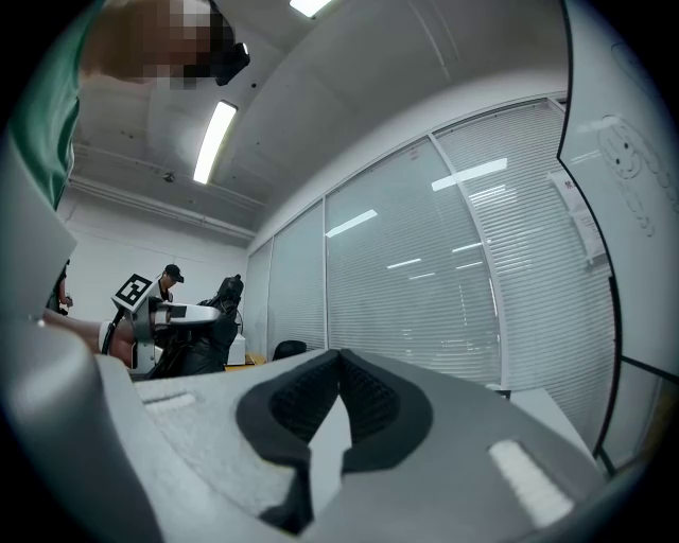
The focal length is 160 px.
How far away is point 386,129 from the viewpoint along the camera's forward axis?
1.191m

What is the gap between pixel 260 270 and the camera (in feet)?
7.775

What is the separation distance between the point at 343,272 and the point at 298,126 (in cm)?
229.4

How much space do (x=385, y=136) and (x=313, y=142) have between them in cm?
141.0

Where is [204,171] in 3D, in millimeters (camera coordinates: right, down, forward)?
(-1709, -1239, 1465)

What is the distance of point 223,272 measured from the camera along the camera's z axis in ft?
8.854

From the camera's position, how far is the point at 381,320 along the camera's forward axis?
3.069ft

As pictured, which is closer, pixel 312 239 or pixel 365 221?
pixel 365 221

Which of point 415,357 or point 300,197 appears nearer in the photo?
point 415,357

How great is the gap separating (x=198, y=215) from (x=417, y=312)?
3.310m

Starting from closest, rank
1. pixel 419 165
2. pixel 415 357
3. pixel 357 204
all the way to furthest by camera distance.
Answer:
pixel 415 357, pixel 419 165, pixel 357 204

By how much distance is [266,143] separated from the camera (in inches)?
79.63

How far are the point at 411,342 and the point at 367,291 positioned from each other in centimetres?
41.2

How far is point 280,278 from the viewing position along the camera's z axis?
185.6 cm

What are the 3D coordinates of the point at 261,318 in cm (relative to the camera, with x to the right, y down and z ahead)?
(-108.9, 68.0, 204.3)

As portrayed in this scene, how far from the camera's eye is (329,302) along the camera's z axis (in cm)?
124.9

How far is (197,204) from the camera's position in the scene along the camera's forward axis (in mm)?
2334

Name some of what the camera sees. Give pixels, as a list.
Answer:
- umbrella (208, 329)
